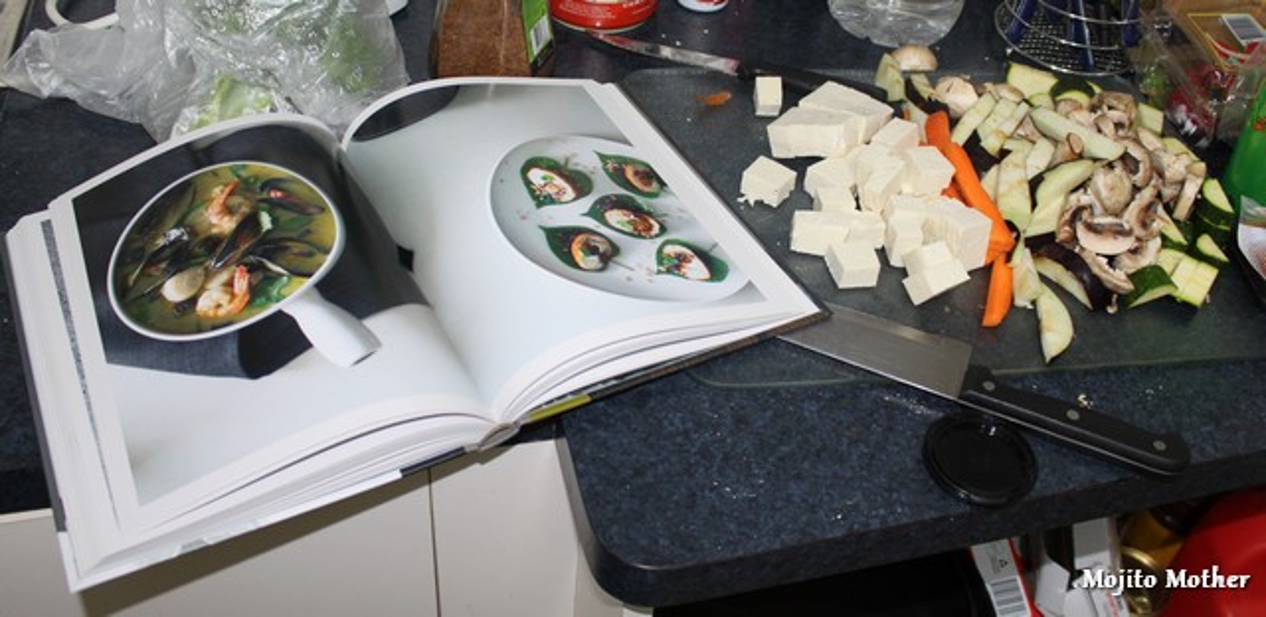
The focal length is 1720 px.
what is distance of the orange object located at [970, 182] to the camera 110.5 cm
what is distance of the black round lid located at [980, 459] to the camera 97.3 cm
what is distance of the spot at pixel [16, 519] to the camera 98.6 cm
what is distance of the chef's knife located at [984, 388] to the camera 98.9 cm
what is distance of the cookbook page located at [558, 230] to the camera 102.2 cm
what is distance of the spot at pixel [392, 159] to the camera 106.6 cm
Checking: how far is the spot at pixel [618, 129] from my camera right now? 112.3 cm
